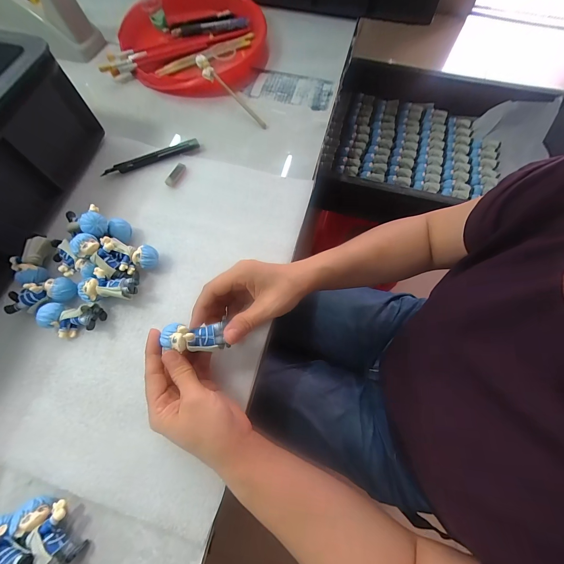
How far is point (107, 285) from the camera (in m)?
0.295
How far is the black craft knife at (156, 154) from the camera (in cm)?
39.2
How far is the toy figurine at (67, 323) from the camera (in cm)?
29.9
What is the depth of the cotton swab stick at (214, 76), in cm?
41.8
